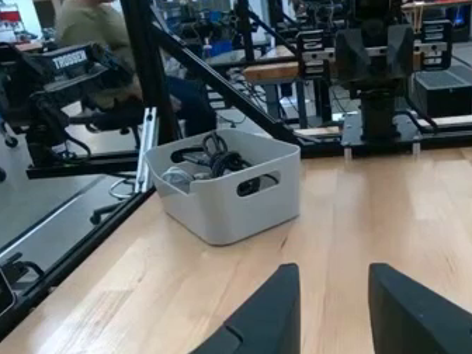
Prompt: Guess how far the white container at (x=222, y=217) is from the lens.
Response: Approx. 49.1 centimeters

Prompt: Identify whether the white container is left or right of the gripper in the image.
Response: Left

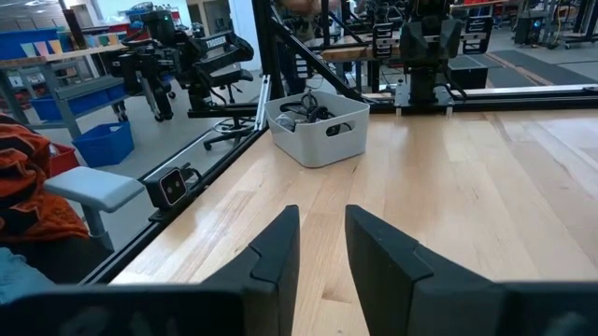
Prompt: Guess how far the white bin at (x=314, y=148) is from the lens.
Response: Approx. 49.1 centimeters

